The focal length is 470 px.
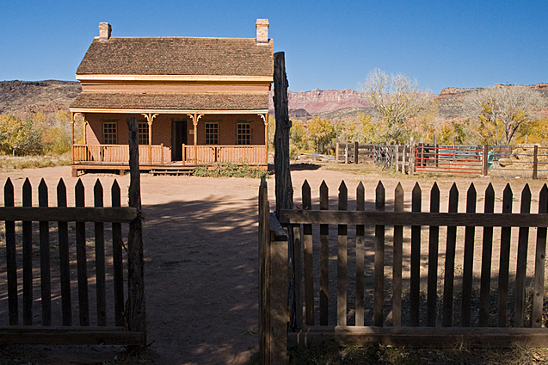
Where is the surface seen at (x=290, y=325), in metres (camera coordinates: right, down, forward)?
(0.12, 1.06, 3.51)

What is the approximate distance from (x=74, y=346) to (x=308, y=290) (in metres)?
1.94

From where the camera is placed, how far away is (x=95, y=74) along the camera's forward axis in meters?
25.5

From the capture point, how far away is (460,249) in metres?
7.37

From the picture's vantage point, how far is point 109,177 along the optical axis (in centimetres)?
2200

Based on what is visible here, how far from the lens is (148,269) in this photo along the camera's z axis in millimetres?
6310

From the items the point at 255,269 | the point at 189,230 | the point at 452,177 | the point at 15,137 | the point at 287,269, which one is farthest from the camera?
the point at 15,137

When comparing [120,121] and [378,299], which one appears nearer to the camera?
[378,299]

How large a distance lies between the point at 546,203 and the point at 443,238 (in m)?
4.68

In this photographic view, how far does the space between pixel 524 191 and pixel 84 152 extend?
22.7 metres

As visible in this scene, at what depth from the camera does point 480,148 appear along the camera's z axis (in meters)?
25.2

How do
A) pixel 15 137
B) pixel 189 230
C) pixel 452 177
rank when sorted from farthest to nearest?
pixel 15 137 > pixel 452 177 > pixel 189 230

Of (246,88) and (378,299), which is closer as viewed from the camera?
(378,299)

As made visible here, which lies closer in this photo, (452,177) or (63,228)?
(63,228)

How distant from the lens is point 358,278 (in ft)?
11.8

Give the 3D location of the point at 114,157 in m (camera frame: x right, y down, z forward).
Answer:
(-7.87, -1.21, 23.37)

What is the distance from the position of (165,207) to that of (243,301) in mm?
7618

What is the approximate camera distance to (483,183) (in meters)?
20.1

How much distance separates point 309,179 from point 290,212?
18.6 metres

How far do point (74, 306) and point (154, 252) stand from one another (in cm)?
242

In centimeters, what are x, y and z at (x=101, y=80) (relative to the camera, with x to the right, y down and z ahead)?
(-937, -555, 2572)

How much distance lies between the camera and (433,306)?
3.62 metres

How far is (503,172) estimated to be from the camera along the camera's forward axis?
84.1 ft
